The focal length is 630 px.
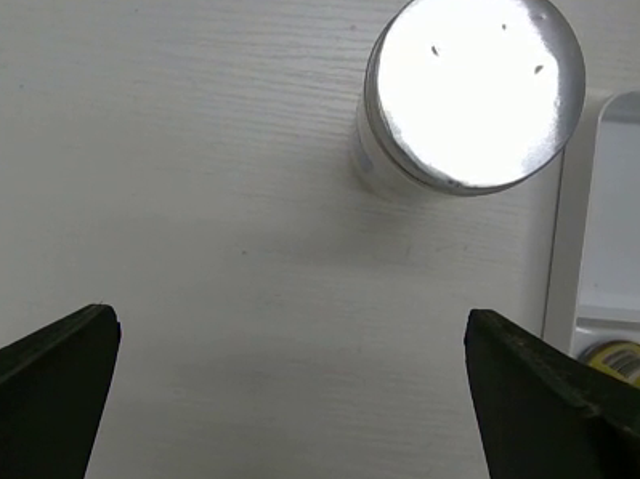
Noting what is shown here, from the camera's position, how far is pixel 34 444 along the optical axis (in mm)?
107

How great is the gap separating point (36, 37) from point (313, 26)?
0.139 m

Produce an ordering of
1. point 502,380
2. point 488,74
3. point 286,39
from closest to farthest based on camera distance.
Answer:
point 502,380
point 488,74
point 286,39

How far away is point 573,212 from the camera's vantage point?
0.960 feet

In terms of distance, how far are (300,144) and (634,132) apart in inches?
6.44

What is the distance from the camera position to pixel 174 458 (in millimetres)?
321

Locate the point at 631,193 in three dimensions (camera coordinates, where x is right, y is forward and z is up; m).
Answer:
(0.153, 0.311, 0.023)

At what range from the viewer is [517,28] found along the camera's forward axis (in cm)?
16.5

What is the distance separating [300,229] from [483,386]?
0.189 metres

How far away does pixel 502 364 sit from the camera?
122 millimetres

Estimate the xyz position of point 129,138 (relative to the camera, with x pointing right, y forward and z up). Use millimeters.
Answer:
(-95, 314, 51)

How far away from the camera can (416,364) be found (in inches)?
12.52

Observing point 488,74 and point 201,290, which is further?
point 201,290

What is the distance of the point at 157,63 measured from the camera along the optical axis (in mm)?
312

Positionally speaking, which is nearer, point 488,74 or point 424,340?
point 488,74

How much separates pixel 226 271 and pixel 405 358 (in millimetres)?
100

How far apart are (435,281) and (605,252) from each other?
0.278ft

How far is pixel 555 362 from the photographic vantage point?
0.346ft

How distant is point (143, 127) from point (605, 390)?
0.878 ft

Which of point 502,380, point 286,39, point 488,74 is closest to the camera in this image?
point 502,380

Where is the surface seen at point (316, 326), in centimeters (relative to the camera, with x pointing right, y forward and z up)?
(-0.2, 31.7, -4.4)

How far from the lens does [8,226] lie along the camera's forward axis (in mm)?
316

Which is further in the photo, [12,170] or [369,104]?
[12,170]
